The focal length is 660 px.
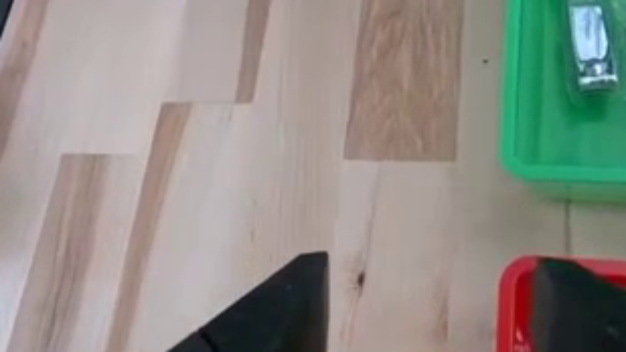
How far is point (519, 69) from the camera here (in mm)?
210

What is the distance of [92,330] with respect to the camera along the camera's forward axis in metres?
0.275

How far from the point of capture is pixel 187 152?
295mm

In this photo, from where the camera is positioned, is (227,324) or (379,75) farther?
(379,75)

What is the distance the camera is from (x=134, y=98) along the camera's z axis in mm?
313

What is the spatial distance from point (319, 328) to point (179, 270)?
0.191 m

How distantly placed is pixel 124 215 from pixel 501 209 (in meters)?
0.159

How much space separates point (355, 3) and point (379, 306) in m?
0.140

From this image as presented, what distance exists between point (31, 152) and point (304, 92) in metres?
0.132

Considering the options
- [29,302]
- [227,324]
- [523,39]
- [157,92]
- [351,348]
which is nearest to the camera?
[227,324]

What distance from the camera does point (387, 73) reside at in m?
0.285

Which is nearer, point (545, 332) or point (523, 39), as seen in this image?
point (545, 332)

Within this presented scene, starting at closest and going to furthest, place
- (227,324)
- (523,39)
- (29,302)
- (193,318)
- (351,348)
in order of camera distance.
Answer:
1. (227,324)
2. (523,39)
3. (351,348)
4. (193,318)
5. (29,302)

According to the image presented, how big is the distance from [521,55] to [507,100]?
0.072 feet

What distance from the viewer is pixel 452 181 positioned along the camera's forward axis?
25.9 cm

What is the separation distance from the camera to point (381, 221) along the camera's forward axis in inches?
10.27

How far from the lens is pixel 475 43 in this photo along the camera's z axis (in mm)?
279

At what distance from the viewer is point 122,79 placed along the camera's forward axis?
0.318 m

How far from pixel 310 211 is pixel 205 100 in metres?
0.075

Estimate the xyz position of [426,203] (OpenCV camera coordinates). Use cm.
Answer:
(4.5, 1.1, 25.8)

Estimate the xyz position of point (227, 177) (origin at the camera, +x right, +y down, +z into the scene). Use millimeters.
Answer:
(-36, 0, 286)

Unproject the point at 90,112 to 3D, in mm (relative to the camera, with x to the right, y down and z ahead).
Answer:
(-103, -30, 316)

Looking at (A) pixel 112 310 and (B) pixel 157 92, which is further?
(B) pixel 157 92
